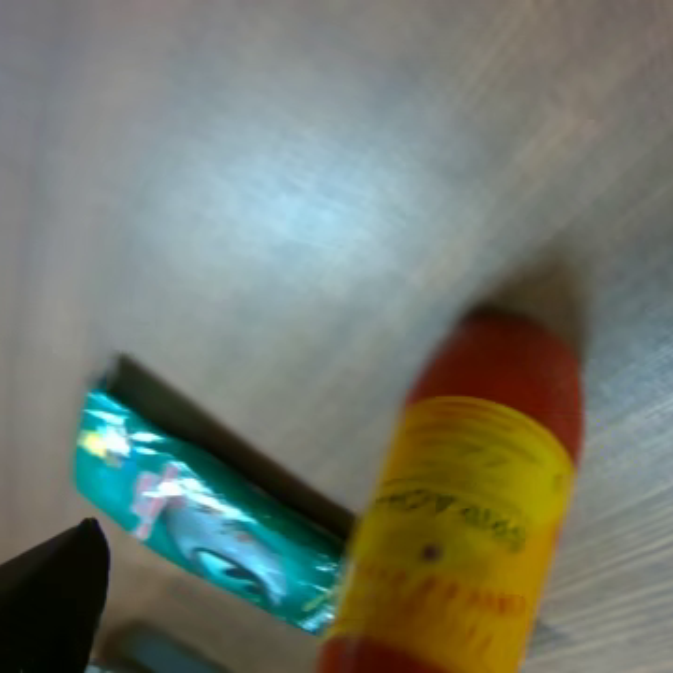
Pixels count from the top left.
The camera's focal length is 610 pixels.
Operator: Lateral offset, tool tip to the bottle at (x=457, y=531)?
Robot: Right: 0.6in.
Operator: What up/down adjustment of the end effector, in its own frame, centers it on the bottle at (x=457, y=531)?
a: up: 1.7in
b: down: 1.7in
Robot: b
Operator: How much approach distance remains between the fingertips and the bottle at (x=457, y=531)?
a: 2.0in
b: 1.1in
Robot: a
